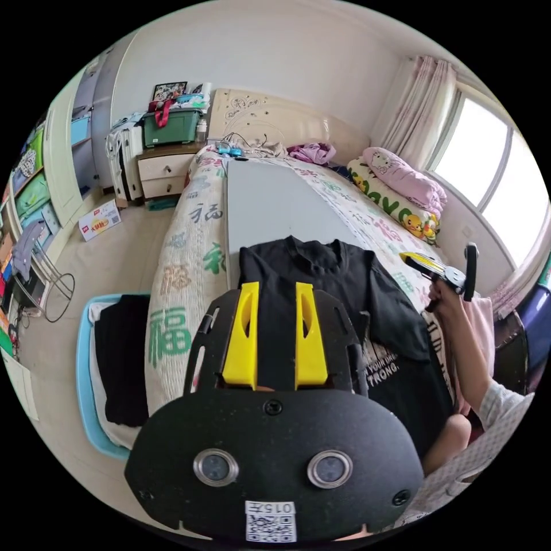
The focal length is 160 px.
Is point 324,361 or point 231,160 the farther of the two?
point 231,160

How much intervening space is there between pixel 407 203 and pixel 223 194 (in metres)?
1.324

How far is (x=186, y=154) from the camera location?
0.933 metres

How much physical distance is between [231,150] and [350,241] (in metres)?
1.194

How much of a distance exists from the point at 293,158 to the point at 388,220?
1106 millimetres

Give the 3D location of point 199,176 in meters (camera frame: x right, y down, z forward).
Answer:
(-0.415, -0.546, 0.690)

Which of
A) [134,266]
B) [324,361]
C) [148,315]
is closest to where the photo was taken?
[324,361]

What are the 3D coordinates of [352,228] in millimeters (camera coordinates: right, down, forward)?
(330, -228, 646)

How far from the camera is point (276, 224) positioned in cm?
50.0

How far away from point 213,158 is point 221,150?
0.201 meters

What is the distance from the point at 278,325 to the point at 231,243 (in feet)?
0.782

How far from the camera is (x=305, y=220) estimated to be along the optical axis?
1.855ft

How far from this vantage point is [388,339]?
315mm

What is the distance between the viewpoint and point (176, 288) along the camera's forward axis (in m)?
0.311

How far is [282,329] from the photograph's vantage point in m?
0.287

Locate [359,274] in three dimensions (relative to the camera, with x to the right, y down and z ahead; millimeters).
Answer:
(241, -17, 441)

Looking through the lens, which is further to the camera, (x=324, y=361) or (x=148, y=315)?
(x=148, y=315)

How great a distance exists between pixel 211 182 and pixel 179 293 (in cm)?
61.5

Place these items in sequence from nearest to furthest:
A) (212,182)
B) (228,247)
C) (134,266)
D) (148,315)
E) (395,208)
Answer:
(148,315) → (228,247) → (212,182) → (134,266) → (395,208)

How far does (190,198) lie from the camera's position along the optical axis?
550 millimetres

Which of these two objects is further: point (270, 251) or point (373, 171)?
point (373, 171)

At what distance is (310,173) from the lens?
1.128m

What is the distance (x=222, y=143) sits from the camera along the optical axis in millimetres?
1022
